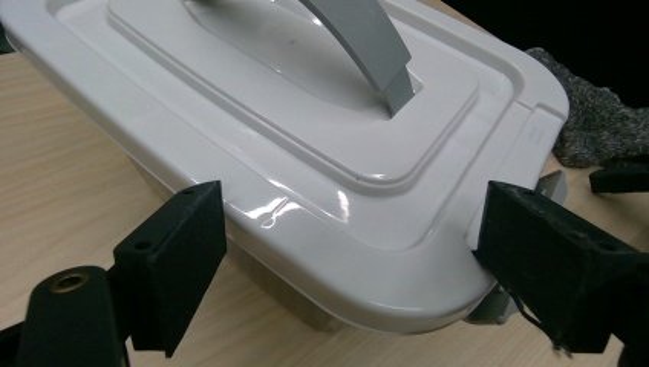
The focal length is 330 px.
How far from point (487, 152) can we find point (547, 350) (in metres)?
0.156

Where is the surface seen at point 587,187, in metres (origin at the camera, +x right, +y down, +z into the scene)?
(0.246, 0.003, 0.309)

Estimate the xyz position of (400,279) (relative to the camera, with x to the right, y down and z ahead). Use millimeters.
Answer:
(22, 28, 96)

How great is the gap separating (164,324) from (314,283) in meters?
0.041

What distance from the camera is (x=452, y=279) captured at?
9.7 centimetres

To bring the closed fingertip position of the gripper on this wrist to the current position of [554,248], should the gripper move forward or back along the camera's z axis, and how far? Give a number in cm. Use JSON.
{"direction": "back", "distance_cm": 4.3}

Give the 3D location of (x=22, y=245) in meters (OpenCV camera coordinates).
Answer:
(-0.199, 0.041, 0.217)

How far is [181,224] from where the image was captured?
0.072 metres

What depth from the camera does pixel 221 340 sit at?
198 millimetres

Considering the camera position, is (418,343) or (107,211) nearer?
(418,343)

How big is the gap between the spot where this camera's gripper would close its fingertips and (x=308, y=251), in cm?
2.5

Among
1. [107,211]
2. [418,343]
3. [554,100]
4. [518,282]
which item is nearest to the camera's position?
[518,282]

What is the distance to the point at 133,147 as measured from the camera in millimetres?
127

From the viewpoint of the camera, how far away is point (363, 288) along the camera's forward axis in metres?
0.093

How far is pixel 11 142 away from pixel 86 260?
135 millimetres

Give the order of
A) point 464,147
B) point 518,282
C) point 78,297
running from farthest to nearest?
1. point 464,147
2. point 518,282
3. point 78,297

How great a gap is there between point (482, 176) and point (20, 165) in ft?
1.051

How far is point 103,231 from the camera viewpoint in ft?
0.752

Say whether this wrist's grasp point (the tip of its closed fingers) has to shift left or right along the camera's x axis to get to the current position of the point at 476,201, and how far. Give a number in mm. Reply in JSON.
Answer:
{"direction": "right", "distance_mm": 48}

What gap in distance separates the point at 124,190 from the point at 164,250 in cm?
22.1

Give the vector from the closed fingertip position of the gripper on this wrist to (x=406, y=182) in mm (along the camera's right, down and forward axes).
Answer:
(23, -8, 17)

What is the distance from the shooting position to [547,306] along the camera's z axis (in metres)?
0.073

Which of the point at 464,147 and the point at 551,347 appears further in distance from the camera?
the point at 551,347

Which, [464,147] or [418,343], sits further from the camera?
[418,343]

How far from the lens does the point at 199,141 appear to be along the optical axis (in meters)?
0.126

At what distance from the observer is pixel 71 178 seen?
251 millimetres

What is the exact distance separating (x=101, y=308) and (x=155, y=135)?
0.280 ft
